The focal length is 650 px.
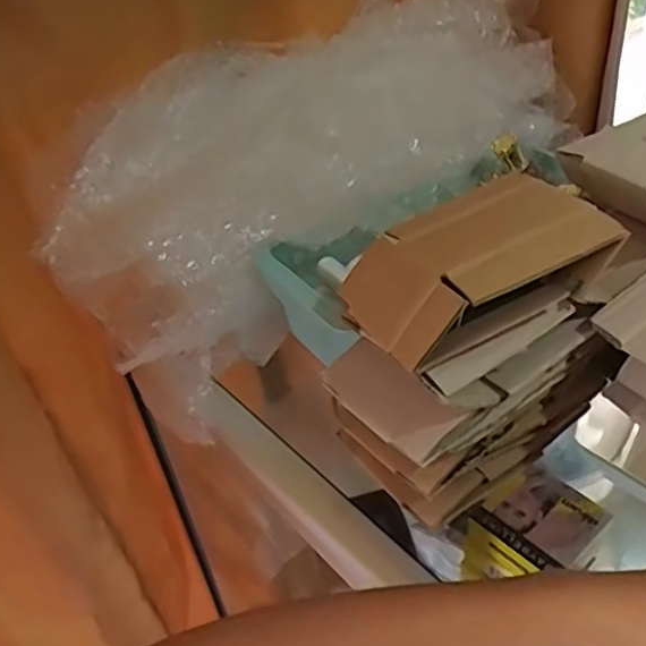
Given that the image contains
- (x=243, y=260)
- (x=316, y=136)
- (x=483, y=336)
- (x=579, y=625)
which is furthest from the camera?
(x=316, y=136)

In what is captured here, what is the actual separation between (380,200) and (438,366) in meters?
0.232

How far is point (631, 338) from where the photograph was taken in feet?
1.139

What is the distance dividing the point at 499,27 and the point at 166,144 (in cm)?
33.1

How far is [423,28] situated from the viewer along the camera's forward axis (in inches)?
23.82

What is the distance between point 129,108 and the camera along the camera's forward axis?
0.541 metres

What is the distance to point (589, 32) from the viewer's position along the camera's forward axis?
1.939 ft

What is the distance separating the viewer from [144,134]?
0.553 m

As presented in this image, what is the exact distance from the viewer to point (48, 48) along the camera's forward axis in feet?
1.554

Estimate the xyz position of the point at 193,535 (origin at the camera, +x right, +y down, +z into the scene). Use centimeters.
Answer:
(-15.9, 26.1, 80.5)

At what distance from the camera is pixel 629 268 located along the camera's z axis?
0.398m

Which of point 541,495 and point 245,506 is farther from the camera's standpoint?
point 245,506

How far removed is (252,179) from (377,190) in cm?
10.4

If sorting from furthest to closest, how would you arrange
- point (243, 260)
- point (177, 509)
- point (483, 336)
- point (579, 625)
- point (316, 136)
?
point (177, 509)
point (316, 136)
point (243, 260)
point (483, 336)
point (579, 625)

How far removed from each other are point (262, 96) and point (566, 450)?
475 mm

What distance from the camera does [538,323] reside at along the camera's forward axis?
353 millimetres

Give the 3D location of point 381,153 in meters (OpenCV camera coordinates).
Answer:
(0.049, -0.141, 0.535)

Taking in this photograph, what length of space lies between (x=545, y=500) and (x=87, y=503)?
387 mm

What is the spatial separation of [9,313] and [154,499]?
0.356 meters

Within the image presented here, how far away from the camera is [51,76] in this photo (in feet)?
1.700

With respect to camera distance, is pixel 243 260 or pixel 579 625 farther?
pixel 243 260

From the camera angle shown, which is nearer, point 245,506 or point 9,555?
point 9,555

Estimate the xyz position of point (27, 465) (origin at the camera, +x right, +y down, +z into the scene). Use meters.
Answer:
(-0.208, 0.100, 0.465)
